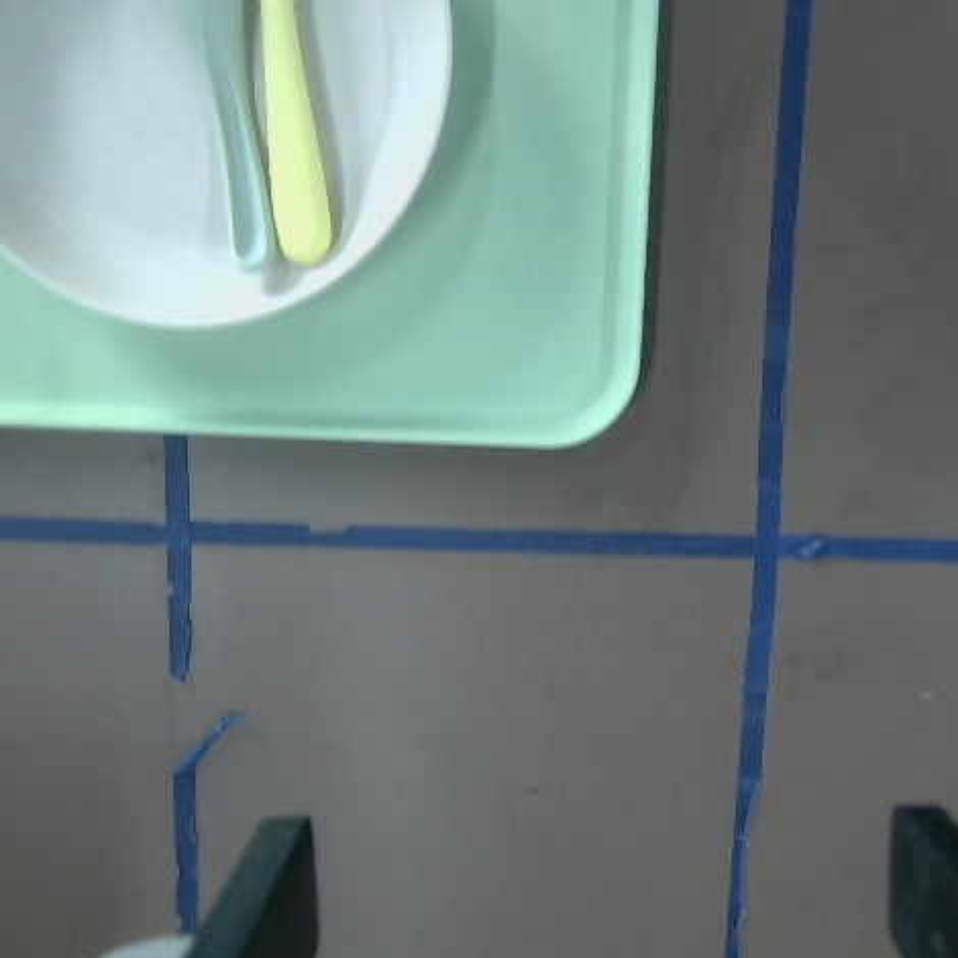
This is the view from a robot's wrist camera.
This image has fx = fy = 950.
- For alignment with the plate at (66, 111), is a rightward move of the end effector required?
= nope
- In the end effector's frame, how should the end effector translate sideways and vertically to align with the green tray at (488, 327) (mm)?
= 29 to the left, 101 up
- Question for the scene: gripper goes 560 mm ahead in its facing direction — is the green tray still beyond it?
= nope
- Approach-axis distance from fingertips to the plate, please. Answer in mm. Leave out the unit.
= 219
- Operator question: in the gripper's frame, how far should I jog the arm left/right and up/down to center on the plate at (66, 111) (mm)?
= 190 to the left, 182 up
